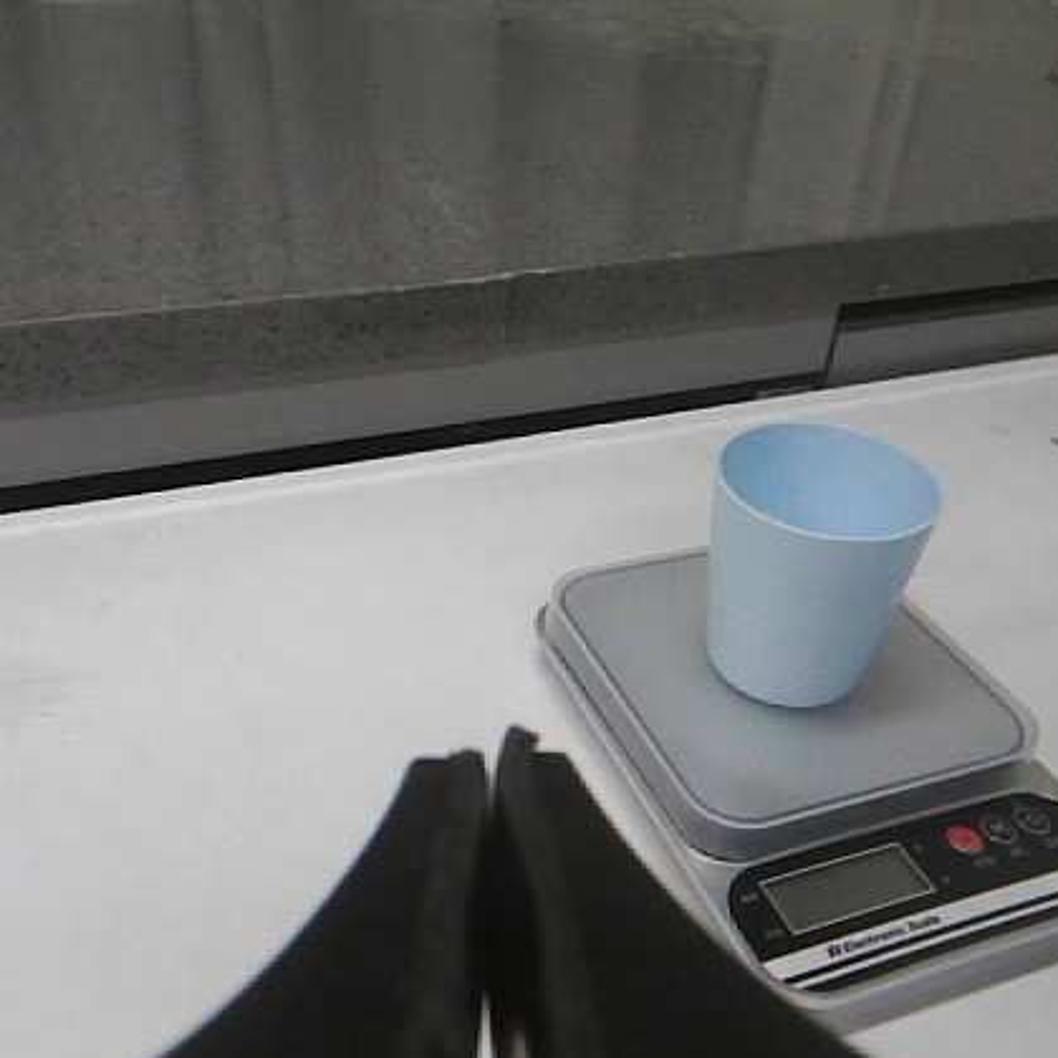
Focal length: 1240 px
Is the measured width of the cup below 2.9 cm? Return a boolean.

false

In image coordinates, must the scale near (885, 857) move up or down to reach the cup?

up

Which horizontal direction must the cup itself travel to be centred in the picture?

left

